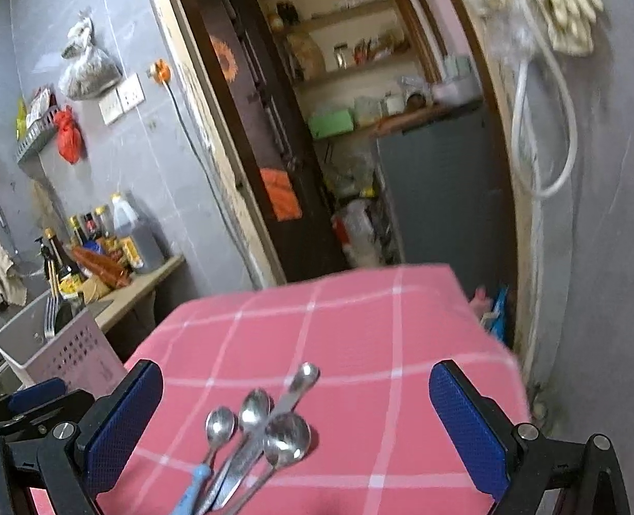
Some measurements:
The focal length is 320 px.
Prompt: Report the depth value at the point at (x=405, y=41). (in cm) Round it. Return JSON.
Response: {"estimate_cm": 155}

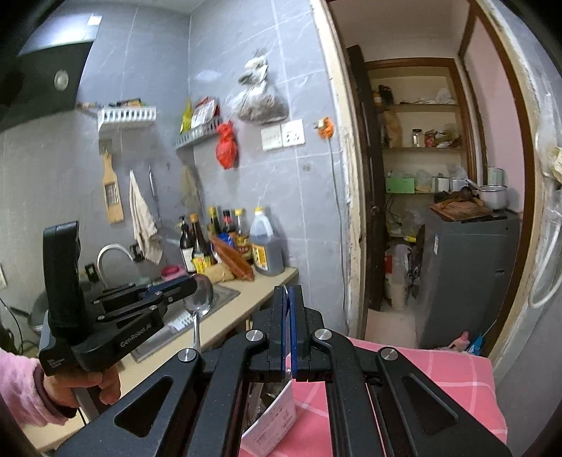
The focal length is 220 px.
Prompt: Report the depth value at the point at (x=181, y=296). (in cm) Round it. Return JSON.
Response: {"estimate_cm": 19}

